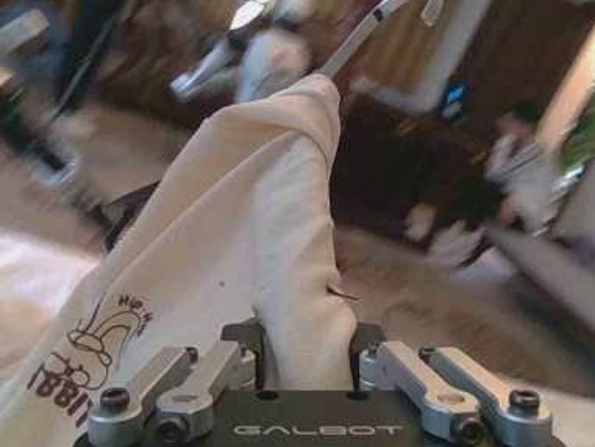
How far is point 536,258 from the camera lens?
365.8 centimetres

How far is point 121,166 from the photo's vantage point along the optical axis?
306.0 cm

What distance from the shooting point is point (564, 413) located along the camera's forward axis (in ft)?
3.930

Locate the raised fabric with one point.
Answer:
(275, 225)

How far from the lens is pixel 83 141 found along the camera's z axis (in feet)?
10.329

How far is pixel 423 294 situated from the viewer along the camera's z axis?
330.7cm

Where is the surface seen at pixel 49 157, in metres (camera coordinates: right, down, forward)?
(-0.248, -0.066, 0.595)

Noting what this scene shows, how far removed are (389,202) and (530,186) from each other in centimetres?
85.5

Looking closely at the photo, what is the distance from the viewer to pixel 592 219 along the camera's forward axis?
4367mm

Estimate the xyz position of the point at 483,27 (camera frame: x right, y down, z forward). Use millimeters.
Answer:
(1436, -1522, 4724)

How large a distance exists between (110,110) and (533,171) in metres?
2.656

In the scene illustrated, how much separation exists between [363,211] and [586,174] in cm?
188.4

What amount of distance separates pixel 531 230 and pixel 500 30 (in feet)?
5.776

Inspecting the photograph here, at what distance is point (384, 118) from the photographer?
3.541 metres

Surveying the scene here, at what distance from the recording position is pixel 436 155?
371.1 cm
